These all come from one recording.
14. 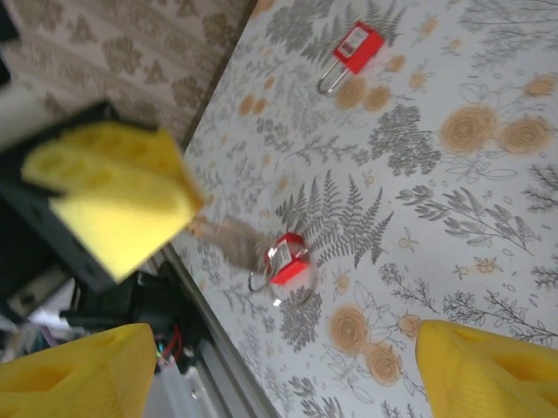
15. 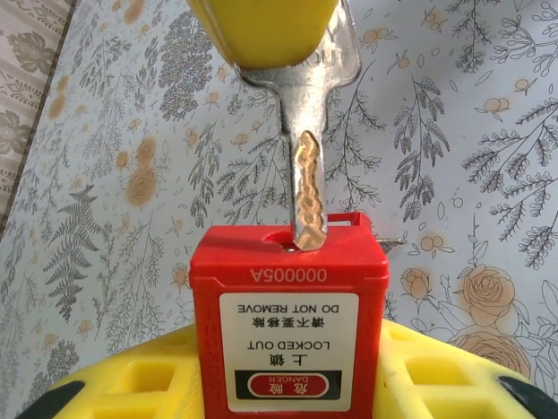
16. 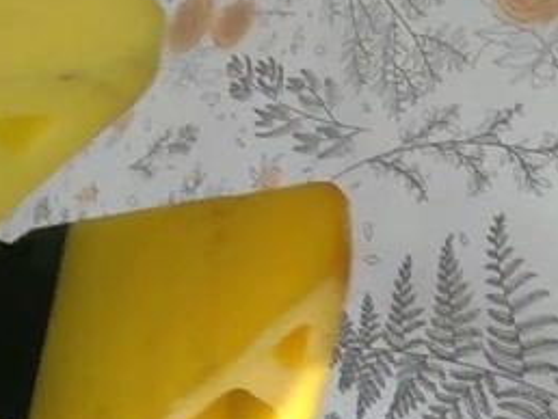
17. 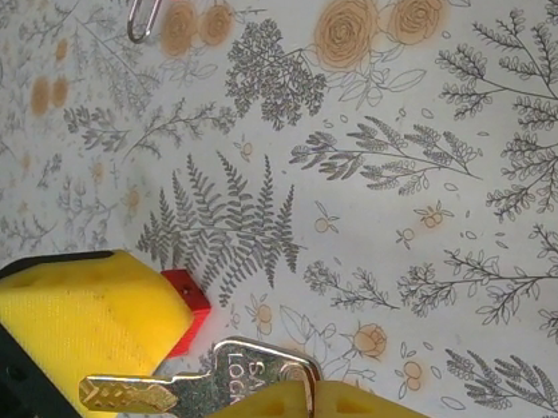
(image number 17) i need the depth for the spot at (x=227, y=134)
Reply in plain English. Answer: The camera is 335 mm from the spot at (x=227, y=134).
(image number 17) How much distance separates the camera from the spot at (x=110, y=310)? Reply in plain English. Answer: I'd estimate 150 mm.
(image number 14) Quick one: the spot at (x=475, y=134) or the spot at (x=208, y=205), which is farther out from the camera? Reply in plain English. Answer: The spot at (x=208, y=205) is the farther one.
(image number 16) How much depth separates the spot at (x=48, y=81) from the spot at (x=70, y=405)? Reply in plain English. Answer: 46 mm, approximately.
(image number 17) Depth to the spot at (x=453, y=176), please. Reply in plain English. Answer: The depth is 234 mm.
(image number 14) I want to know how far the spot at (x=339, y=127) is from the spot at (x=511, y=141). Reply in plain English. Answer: Estimated: 173 mm.
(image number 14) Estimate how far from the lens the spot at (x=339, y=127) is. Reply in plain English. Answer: It's about 378 mm away.
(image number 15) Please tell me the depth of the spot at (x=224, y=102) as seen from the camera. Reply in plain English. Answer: Close to 348 mm.
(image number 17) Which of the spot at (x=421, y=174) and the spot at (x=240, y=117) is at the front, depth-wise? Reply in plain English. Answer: That's the spot at (x=421, y=174).
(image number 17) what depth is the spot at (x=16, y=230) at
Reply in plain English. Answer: I'd say 545 mm.
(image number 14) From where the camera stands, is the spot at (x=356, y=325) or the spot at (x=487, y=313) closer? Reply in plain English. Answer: That's the spot at (x=487, y=313).
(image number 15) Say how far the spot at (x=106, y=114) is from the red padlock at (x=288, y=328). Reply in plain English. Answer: Roughly 463 mm in a straight line.
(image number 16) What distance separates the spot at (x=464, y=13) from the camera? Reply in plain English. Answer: About 326 mm.
